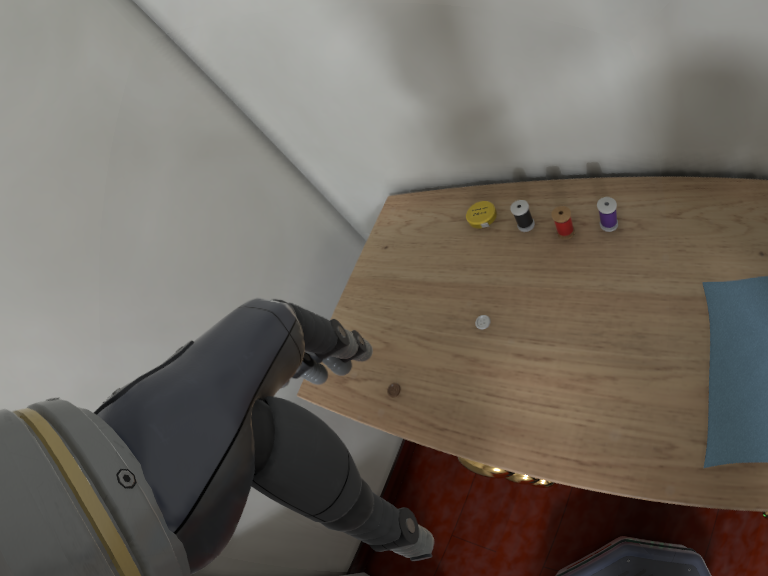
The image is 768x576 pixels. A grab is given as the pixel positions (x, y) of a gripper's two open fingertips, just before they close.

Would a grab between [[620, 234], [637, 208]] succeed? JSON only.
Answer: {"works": false, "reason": "slips"}

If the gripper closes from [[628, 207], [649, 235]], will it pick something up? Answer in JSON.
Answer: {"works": false, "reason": "misses"}

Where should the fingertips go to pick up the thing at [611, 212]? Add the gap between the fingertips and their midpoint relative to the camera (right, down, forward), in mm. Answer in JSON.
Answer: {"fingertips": [[592, 220], [624, 218]], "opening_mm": 49, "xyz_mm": [313, -95, 433]}

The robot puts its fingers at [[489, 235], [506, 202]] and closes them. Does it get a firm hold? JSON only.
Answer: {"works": false, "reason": "slips"}

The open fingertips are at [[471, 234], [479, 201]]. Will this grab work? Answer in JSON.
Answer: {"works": true}

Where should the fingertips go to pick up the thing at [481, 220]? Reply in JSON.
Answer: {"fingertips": [[464, 226], [502, 207]]}

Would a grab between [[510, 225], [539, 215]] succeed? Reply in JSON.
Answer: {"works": true}

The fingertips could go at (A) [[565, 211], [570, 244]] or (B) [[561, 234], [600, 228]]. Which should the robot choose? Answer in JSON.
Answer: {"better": "A", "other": "finger_hits_object"}

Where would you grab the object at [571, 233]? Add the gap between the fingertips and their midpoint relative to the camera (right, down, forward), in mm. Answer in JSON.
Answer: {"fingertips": [[549, 231], [580, 223]], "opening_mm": 47, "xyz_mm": [258, -86, 468]}

